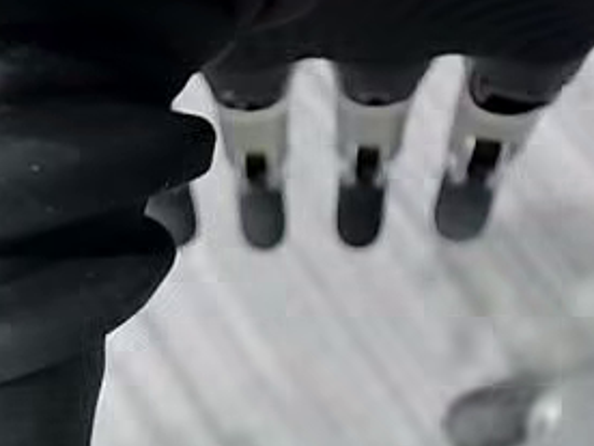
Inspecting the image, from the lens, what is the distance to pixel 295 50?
0.108 meters

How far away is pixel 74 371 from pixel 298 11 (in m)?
0.046

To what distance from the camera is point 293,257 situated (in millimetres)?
588

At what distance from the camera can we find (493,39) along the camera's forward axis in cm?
10.6

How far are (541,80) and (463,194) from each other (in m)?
0.051

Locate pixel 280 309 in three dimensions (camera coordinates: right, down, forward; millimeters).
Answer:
(-15, 79, 584)

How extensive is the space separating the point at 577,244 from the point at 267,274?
0.879ft

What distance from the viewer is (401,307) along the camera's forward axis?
1.879 ft

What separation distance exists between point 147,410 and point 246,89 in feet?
1.673

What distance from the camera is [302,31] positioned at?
102mm

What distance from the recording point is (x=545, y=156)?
581 millimetres

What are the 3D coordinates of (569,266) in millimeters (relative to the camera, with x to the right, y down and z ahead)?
(231, 38, 565)

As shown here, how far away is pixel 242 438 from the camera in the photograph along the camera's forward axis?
56.3 centimetres

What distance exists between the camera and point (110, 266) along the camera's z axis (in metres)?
0.066

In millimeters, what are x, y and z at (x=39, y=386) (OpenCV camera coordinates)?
(-27, 17, 65)

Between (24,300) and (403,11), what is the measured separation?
6.5cm

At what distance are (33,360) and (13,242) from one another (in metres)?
0.012

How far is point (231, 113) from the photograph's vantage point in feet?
0.471
